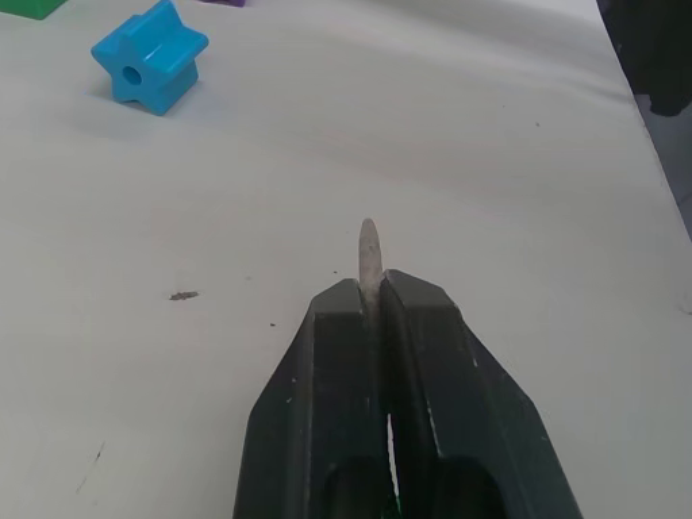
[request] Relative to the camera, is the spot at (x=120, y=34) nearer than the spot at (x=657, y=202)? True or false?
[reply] True
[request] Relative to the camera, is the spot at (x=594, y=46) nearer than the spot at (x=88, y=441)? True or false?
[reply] False
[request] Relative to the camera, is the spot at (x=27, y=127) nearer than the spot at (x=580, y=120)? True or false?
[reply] True
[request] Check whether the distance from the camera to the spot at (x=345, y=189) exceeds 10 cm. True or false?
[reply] True
